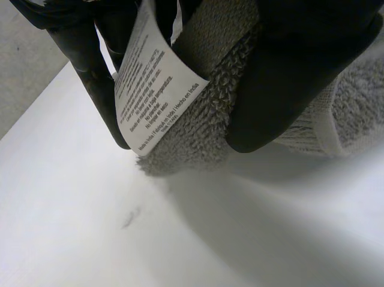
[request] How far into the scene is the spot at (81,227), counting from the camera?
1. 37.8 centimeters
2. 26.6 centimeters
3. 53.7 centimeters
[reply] 2.
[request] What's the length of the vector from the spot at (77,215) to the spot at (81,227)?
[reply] 2.1 centimeters
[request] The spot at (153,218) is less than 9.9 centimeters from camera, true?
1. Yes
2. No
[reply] 2.
